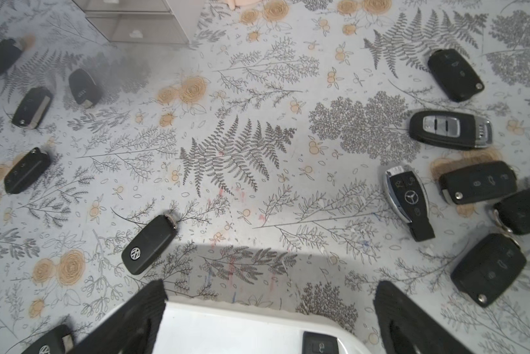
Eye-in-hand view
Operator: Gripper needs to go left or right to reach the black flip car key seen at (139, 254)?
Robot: left
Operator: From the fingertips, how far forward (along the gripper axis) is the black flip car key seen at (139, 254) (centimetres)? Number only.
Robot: 11.7
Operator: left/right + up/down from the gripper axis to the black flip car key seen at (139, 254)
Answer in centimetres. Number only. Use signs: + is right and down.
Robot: [-14.8, 10.3]
